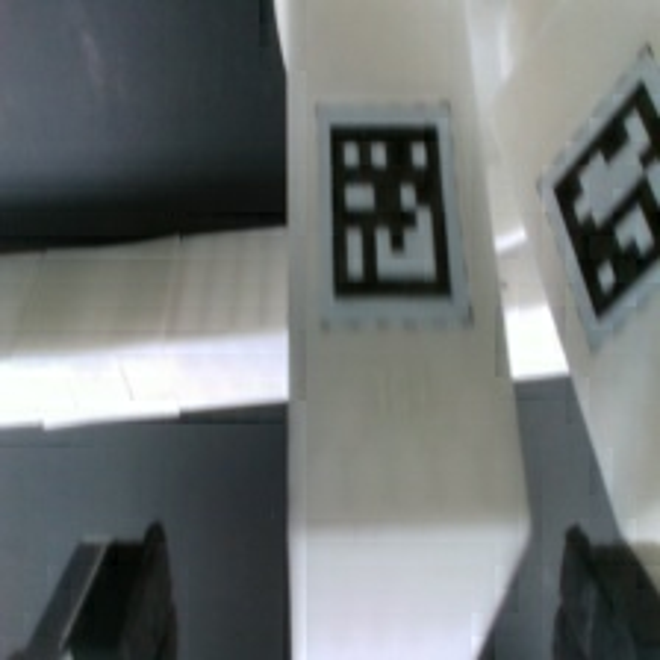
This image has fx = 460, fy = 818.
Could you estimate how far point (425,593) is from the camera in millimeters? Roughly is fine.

77 mm

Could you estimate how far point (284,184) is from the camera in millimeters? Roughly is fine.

166 mm

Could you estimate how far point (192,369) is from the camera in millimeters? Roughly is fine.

160 mm

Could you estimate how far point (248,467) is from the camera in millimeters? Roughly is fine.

236 mm

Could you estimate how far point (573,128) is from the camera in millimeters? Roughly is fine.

103 mm

